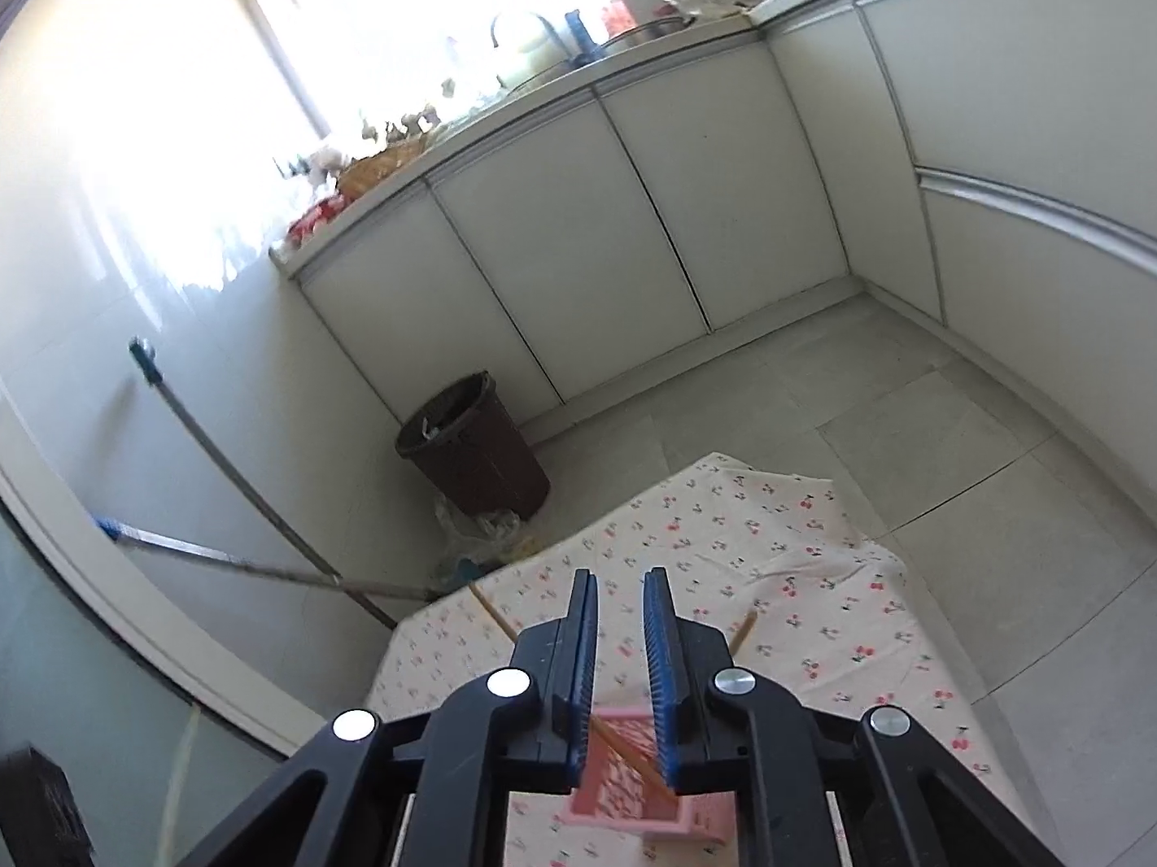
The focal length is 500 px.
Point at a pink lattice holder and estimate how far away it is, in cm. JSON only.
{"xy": [611, 798], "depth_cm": 25.9}
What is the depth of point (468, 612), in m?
0.556
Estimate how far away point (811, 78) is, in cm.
72.0
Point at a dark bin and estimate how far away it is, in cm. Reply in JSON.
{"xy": [462, 437], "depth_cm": 94.1}
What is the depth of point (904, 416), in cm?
81.8
